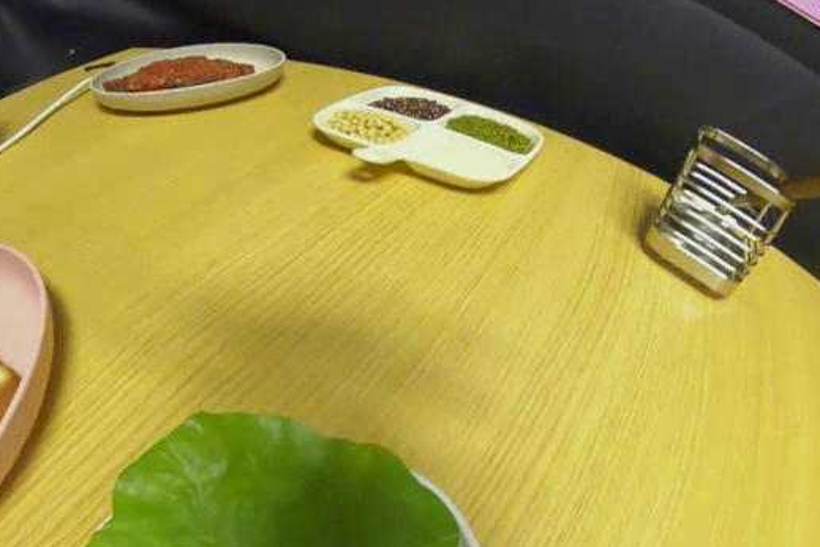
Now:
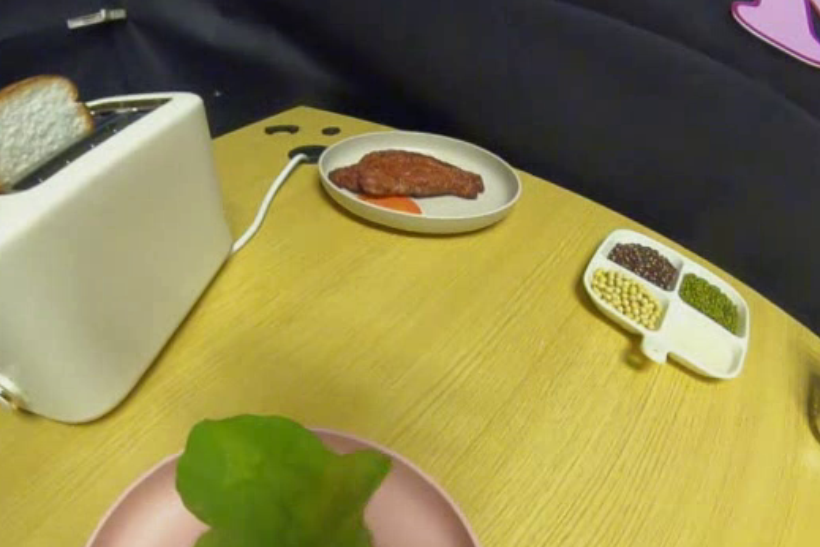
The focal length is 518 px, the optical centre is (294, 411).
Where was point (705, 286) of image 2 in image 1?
[487, 123]
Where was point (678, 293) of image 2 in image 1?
[442, 123]
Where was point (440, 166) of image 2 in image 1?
[209, 62]
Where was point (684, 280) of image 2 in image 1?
[458, 117]
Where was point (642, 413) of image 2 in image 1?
[358, 214]
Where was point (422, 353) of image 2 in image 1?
[114, 195]
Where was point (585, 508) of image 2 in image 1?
[243, 303]
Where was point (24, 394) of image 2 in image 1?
out of view
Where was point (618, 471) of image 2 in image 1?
[302, 268]
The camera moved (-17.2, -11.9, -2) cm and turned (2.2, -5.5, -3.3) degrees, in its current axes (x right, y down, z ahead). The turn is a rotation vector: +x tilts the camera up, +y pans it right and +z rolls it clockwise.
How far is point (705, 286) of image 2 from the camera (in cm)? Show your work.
Same point in image 1: (487, 123)
Lens distortion: too large to triangulate
Depth: about 35.7 cm
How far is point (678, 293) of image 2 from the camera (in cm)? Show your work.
Same point in image 1: (442, 123)
Lens distortion: too large to triangulate
Depth: about 35.3 cm
